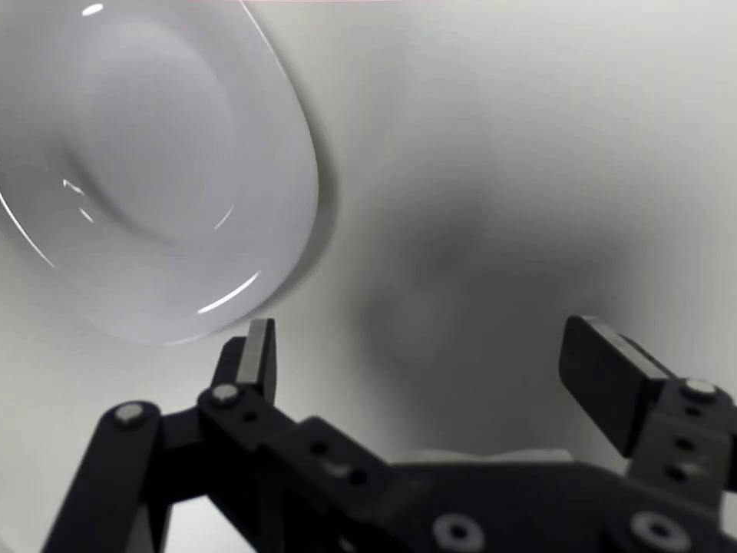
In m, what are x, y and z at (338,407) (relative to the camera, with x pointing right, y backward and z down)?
(-0.020, -0.337, 0.084)

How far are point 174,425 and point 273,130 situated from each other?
185 mm

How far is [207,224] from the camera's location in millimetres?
303

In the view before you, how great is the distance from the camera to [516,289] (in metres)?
0.273

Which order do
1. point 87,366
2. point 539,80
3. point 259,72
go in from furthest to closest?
point 87,366, point 259,72, point 539,80

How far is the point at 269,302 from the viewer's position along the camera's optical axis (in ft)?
1.036

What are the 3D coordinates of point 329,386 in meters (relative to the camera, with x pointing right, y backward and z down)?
(-0.025, -0.331, 0.070)

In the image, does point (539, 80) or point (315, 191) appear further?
point (315, 191)

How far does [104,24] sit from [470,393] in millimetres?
284

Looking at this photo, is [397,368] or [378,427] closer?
[397,368]

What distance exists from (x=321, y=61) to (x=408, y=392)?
19.0 cm

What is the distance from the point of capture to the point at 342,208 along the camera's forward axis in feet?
0.916

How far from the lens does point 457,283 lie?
0.280 m

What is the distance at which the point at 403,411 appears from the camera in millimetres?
324

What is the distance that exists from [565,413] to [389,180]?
0.515ft

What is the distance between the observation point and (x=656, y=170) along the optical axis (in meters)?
0.236

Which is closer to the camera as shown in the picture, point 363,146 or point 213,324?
point 363,146

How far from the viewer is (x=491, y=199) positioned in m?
0.258

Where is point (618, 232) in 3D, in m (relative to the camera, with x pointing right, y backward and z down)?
(0.112, -0.250, -0.020)

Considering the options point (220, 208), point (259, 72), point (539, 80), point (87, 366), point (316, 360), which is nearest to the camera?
point (539, 80)

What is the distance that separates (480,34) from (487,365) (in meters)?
0.166

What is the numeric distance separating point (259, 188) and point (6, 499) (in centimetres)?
47.6

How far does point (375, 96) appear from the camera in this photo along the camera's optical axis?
0.252 m
